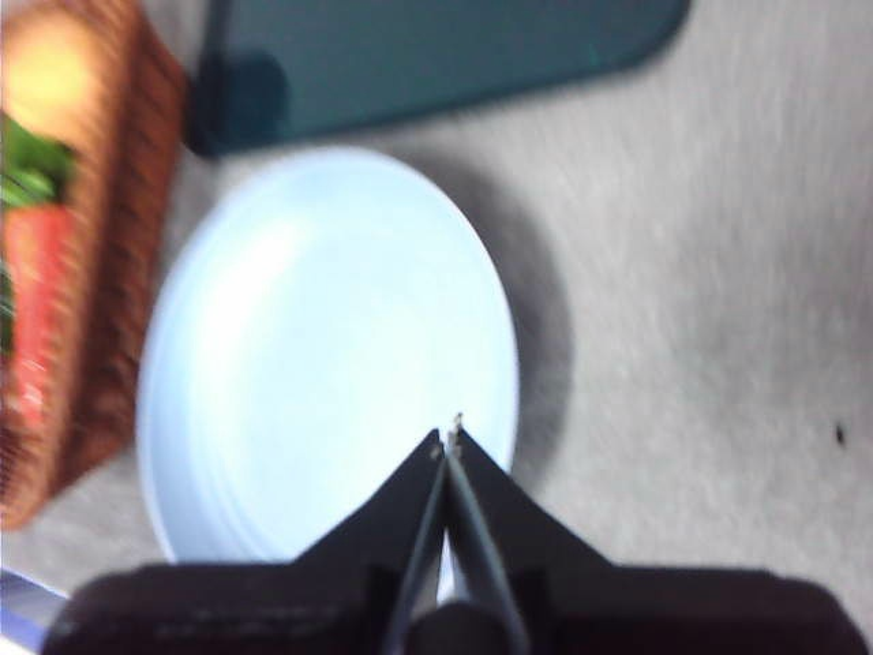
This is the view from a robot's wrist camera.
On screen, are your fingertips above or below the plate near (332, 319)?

below

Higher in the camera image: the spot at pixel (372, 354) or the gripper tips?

the spot at pixel (372, 354)

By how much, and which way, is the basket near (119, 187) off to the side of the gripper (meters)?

left: 0.164 meters

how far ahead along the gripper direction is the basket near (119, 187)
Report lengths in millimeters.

209 millimeters

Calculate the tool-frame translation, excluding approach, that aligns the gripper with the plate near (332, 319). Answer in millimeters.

left: 53 millimeters, down: 26 millimeters

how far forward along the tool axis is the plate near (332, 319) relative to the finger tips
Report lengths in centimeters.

15.6 centimeters

